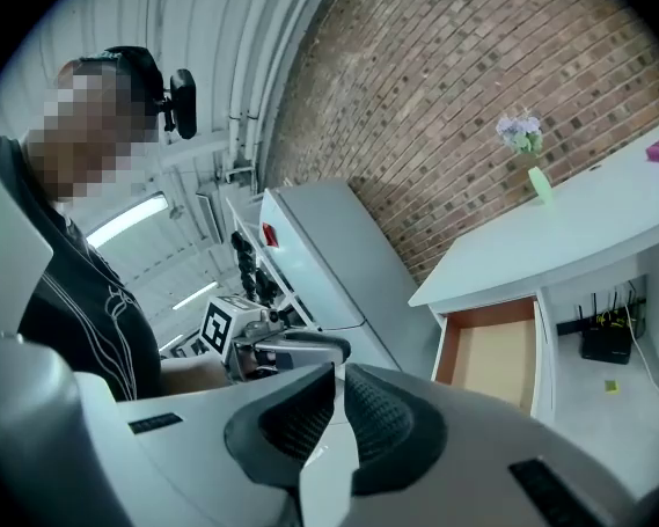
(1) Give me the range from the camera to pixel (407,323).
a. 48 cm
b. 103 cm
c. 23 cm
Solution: b. 103 cm
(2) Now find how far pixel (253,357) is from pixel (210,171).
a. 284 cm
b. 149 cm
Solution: a. 284 cm
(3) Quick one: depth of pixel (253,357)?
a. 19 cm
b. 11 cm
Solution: a. 19 cm
